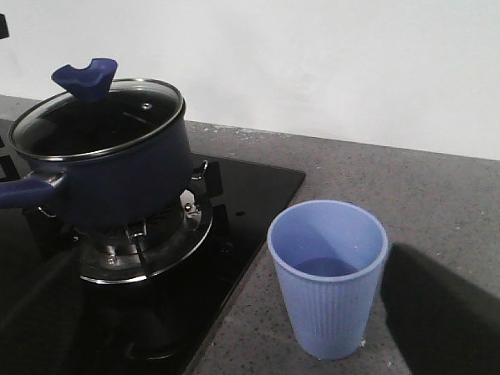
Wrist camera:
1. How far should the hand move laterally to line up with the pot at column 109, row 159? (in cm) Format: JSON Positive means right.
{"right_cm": -10.4}
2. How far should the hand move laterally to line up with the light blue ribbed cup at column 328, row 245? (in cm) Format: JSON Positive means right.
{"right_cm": 7.6}
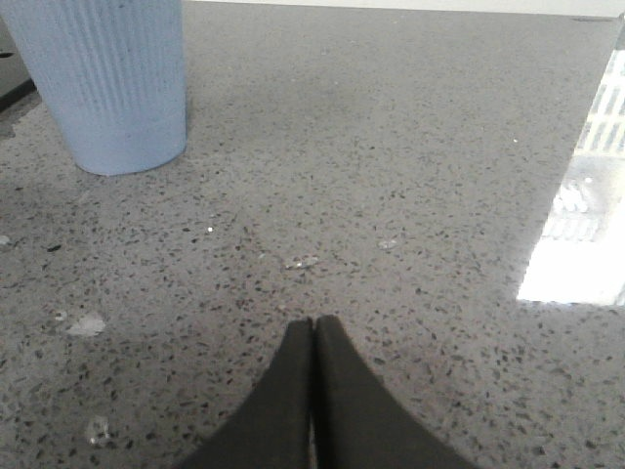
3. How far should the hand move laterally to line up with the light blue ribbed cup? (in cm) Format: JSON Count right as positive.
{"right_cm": -8.5}
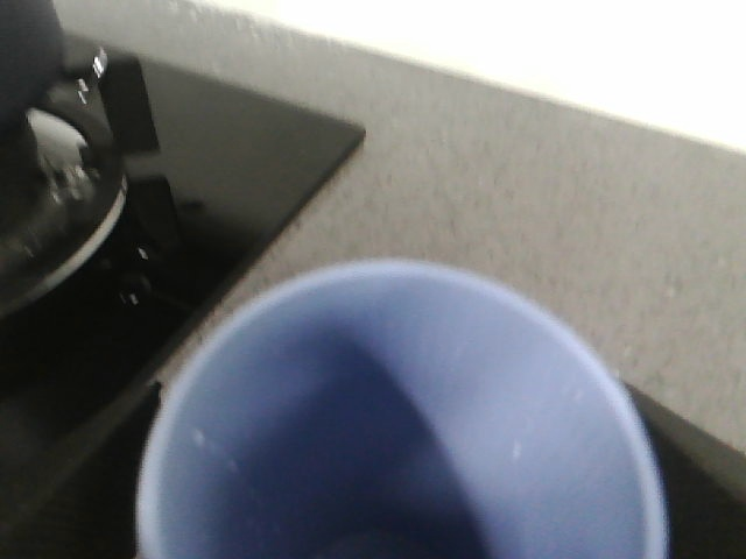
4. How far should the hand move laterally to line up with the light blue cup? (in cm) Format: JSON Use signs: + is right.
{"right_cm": 0.5}
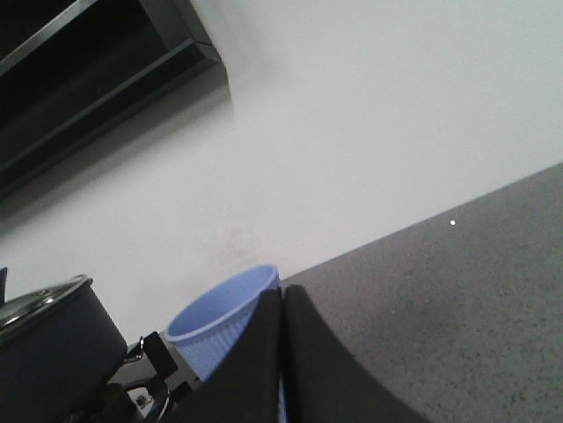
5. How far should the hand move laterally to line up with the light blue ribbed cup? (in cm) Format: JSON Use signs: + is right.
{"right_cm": -4.4}
